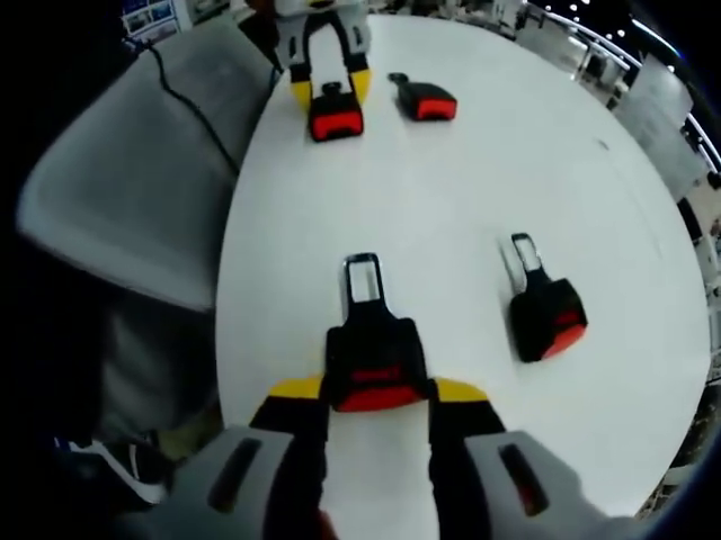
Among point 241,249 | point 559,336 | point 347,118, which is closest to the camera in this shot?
point 559,336

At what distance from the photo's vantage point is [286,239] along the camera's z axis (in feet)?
0.537

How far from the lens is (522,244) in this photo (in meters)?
0.159

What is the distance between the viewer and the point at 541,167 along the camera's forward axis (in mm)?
195

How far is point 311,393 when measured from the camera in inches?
3.41

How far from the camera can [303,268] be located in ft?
0.509

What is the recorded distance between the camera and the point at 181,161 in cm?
14.3

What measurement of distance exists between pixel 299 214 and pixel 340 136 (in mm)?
95

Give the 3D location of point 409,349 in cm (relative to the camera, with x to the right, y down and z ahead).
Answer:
(2.1, 3.7, 11.6)

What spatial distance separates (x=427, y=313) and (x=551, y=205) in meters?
0.172

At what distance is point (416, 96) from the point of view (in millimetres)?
190

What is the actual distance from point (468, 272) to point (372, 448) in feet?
0.421

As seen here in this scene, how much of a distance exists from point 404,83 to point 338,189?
0.572ft

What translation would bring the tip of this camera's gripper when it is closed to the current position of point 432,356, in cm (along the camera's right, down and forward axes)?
(3.4, -1.4, 0.8)

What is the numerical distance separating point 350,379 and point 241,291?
0.099 metres

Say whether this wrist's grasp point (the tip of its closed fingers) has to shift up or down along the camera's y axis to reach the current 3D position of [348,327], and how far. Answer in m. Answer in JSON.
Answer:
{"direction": "up", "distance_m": 0.034}

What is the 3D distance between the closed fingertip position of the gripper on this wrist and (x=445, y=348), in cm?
4.7

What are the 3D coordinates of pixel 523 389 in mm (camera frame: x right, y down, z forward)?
(103, 76, 122)

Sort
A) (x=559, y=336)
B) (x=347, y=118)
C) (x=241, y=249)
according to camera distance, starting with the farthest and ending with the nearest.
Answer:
(x=347, y=118), (x=241, y=249), (x=559, y=336)

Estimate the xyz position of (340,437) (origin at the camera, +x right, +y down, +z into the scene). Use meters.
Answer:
(-0.016, 0.095, 0.117)

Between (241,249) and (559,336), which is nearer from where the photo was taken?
(559,336)

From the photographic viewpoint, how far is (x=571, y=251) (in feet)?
0.516

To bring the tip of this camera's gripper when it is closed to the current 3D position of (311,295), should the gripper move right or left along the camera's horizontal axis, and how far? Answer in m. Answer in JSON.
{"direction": "left", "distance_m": 0.040}

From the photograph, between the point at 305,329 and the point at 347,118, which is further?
the point at 347,118

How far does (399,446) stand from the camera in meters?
0.114

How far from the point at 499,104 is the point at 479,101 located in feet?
0.134
